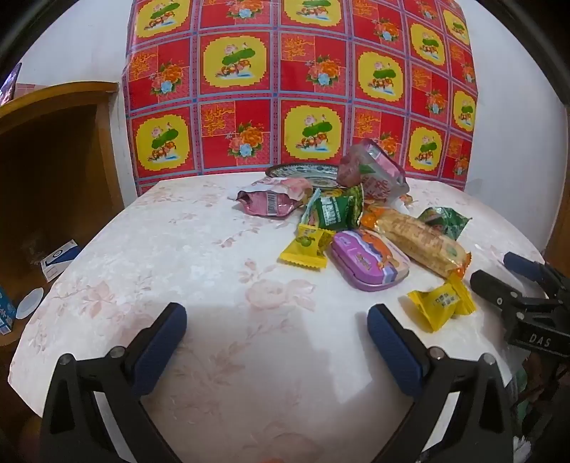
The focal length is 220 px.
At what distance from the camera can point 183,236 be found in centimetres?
18.9

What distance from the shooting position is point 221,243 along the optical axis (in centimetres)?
18.1

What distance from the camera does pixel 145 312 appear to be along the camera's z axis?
0.366 ft

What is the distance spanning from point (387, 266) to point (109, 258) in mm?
225

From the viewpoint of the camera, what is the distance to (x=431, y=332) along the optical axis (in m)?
0.097

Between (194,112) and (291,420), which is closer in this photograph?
(291,420)

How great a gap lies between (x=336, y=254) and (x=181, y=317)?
0.111 m

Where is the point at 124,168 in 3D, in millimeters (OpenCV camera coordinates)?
(-318, -156, 357)

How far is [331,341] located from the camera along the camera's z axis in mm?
101

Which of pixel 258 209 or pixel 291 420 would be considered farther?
pixel 258 209

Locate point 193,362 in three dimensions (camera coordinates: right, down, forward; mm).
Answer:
(-40, 58, 89)

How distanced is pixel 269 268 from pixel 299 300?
36 mm

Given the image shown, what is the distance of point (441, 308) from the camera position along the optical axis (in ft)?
0.310

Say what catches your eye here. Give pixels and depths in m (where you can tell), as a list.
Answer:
- round table [171,249]: 0.171 m
- wooden cabinet [53,142]
- small box [59,260]
- patterned plate [302,173]
- long orange cracker pack [416,242]: 0.146 m
- purple tin [368,260]: 0.134 m

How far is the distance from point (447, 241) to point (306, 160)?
0.319 meters

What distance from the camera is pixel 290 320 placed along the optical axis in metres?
0.114

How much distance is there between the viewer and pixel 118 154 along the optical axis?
13.32 inches

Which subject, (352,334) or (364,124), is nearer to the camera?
(352,334)
